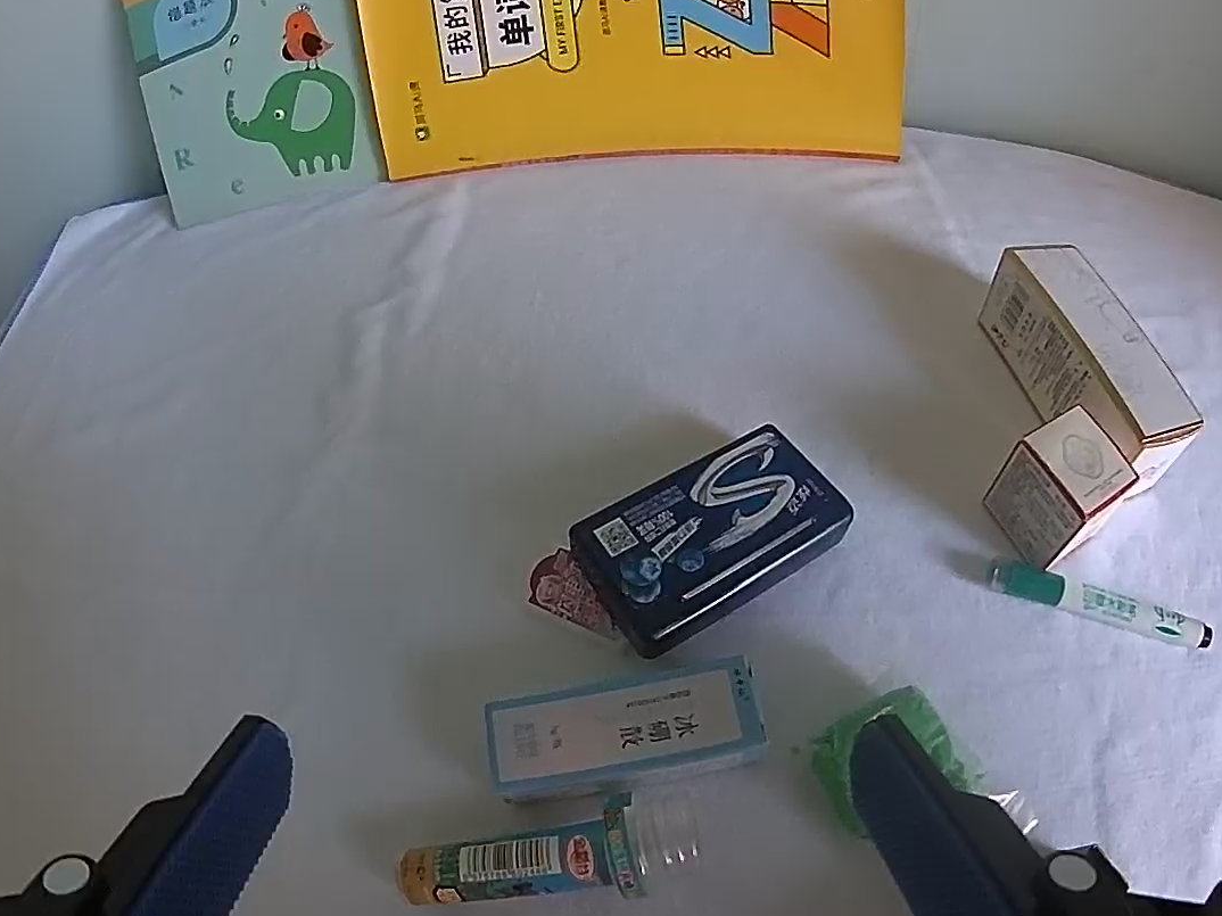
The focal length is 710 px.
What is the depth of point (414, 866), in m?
0.200
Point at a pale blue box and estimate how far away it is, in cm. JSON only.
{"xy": [625, 731], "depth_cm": 20.2}
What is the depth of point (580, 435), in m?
0.284
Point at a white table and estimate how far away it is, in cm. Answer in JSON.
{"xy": [339, 423], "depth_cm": 30.4}
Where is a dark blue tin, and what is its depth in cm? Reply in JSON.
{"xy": [711, 535], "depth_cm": 23.8}
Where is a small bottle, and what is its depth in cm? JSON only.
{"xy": [544, 860], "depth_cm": 19.1}
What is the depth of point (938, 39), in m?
0.328
